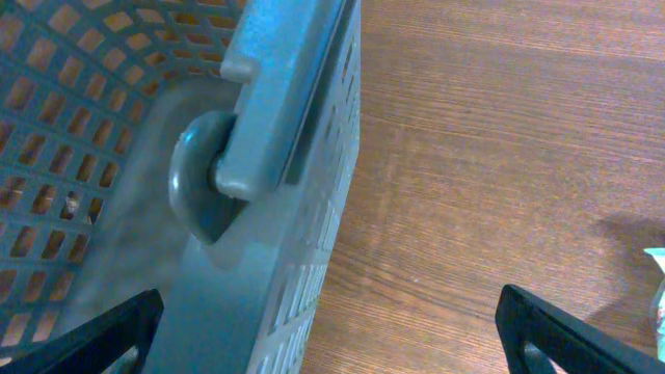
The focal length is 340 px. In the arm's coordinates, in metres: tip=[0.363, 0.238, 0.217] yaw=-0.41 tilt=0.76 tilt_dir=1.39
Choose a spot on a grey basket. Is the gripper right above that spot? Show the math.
Grey basket: pixel (137, 73)
Spot straight below the gripper: (383, 291)
Offset right in the picture ≈ -0.241 m
Offset up in the picture ≈ 0.213 m
Picture right, in the arm's axes = (cos(yaw), sin(yaw)) = (cos(-0.41), sin(-0.41)) = (0.917, -0.399)
Picture up, in the arm's axes = (-sin(yaw), cos(yaw)) = (0.399, 0.917)
Move = offset right × picture right + offset up × picture up = -0.241 × (0.917, -0.399) + 0.213 × (0.399, 0.917) = (-0.136, 0.291) m
Goal = tip + move = (0.363, 0.238) + (-0.136, 0.291) = (0.227, 0.529) m
Length of the move = √((-0.136)² + 0.291²) = 0.321 m
Lined up (within 0.02 m)? 0.321 ≥ 0.02, so no
